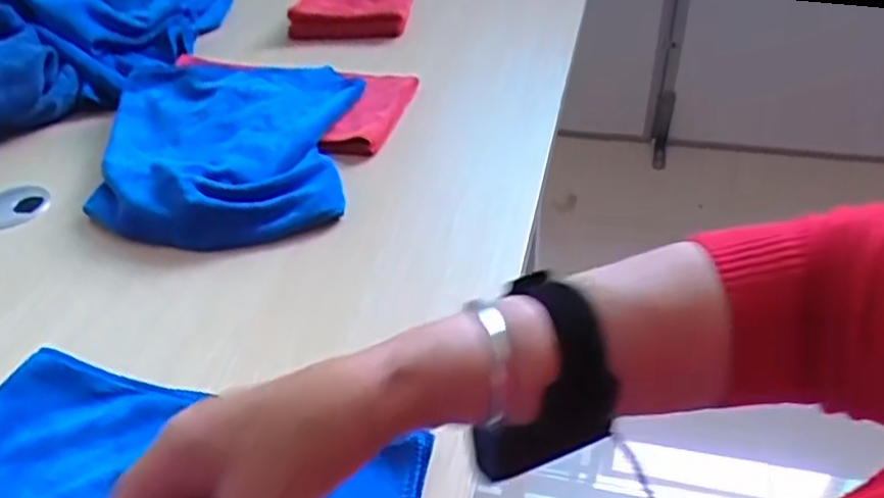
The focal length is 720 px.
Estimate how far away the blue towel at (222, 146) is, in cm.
72.2
